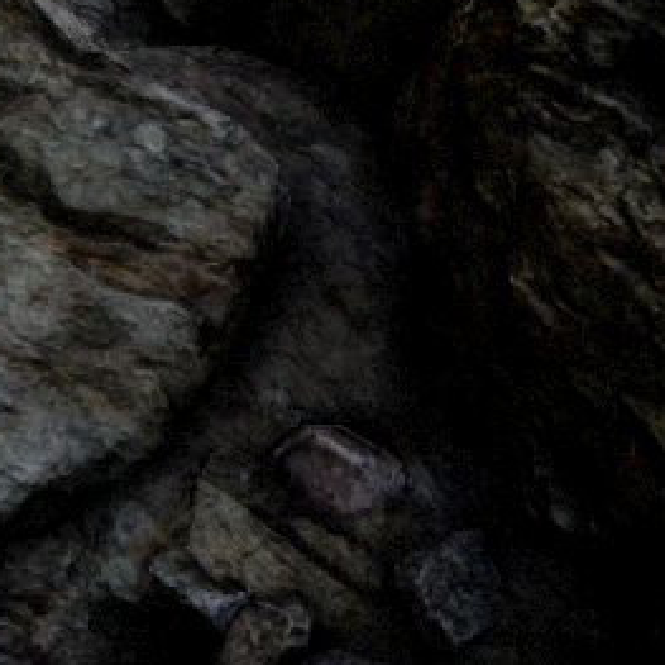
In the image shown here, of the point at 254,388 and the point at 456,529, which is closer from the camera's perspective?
the point at 456,529

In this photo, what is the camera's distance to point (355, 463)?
4068mm

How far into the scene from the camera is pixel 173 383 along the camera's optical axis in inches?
164

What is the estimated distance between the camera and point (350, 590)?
3.77m

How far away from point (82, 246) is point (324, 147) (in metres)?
2.18

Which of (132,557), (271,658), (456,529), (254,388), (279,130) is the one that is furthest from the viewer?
(279,130)

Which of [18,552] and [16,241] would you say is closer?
[18,552]

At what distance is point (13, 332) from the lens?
380 centimetres

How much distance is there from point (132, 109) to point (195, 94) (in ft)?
5.72

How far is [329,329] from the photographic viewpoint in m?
4.82

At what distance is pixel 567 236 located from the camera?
142 inches

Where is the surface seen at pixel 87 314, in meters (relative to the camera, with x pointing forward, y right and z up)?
(4.00, -1.15, 0.04)

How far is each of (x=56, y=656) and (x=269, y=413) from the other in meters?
1.63

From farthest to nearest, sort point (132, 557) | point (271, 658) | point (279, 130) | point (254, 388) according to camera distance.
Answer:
point (279, 130) → point (254, 388) → point (132, 557) → point (271, 658)

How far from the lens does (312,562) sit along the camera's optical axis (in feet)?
12.5

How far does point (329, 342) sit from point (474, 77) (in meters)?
1.58

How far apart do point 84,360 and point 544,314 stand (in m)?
2.14

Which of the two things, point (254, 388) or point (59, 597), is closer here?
point (59, 597)

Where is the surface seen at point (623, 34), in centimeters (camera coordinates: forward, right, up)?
(365, 122, 118)

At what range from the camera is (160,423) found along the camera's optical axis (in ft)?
13.4

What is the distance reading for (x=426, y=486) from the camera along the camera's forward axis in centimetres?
419

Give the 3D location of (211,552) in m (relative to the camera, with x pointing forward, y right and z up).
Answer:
(3.78, -0.58, -1.07)

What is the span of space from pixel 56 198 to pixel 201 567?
6.14 feet
